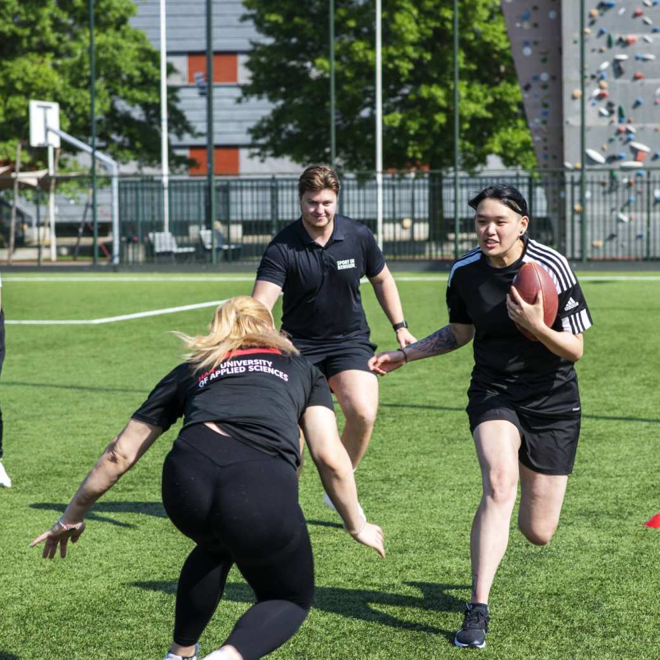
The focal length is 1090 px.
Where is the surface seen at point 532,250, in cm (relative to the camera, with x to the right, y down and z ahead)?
(88, -34, 475)

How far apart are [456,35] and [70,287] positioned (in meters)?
14.0

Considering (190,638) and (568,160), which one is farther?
(568,160)

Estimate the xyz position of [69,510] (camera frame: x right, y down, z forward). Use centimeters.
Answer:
(-91, 63, 380)

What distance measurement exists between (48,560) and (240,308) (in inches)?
96.3

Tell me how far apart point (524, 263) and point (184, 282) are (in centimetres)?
2162

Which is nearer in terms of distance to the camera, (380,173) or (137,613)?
(137,613)

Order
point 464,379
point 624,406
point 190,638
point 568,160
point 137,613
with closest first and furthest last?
point 190,638 < point 137,613 < point 624,406 < point 464,379 < point 568,160

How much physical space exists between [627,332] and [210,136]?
19.3 metres

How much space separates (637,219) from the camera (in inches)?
1163

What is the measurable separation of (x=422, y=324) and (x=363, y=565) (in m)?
10.8

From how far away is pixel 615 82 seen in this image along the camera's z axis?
2911 centimetres

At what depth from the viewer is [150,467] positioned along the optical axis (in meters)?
7.67

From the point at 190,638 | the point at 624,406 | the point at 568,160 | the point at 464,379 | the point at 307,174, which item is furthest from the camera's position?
the point at 568,160

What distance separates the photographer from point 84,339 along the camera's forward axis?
49.0 ft

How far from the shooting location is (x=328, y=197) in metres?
6.14

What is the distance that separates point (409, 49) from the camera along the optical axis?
124 ft

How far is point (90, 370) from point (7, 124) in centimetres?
2928

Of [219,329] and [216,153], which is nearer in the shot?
[219,329]

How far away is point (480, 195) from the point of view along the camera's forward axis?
4637mm

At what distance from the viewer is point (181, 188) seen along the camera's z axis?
32.4 metres

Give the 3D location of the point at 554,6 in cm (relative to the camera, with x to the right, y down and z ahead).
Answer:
(626, -901, 3025)

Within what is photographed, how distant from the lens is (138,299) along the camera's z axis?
21.0 metres
